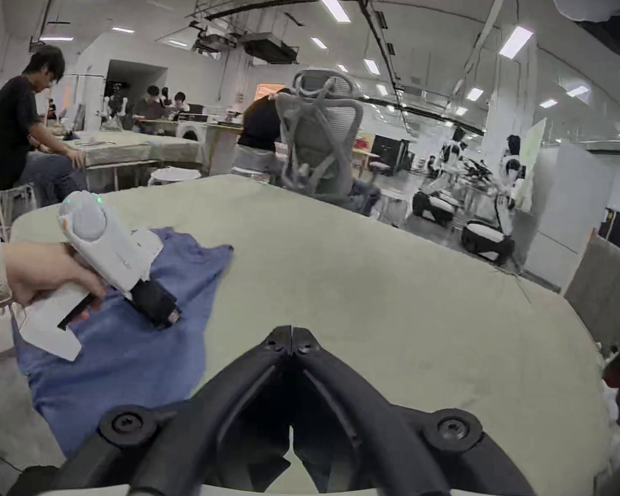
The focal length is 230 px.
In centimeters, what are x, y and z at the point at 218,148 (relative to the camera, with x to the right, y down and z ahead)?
(-101.3, -109.7, 232.7)

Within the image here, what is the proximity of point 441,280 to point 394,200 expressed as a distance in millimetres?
1619

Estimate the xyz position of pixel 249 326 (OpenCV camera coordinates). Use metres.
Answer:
(-0.096, 0.129, 0.364)

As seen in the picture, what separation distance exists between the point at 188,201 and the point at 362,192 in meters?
1.066

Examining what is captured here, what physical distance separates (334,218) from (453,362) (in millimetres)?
693

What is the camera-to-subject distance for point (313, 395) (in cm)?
7.7

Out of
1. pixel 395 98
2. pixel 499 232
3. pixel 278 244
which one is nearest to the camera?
pixel 278 244

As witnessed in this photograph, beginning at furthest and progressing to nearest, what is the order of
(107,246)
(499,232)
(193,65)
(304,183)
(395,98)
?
(395,98) > (193,65) > (499,232) > (304,183) > (107,246)

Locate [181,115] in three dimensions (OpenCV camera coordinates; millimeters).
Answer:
(-1567, -1590, 2261)

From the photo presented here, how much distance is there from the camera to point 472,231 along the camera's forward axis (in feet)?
7.814

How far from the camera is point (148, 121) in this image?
8.177 ft

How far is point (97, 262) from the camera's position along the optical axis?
0.600 feet

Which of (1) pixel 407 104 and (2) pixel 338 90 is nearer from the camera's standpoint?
(2) pixel 338 90

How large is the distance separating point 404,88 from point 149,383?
27.959ft

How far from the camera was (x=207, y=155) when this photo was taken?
2.286 m

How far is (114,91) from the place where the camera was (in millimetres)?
3491

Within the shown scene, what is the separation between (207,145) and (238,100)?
531.8 centimetres

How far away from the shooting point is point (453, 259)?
2.722 feet

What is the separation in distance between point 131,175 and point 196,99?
6021 mm

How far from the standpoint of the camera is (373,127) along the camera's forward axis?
6.495m

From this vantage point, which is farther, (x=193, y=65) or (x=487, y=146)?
(x=193, y=65)

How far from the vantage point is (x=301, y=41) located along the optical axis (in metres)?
5.373

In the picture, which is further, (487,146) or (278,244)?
(487,146)
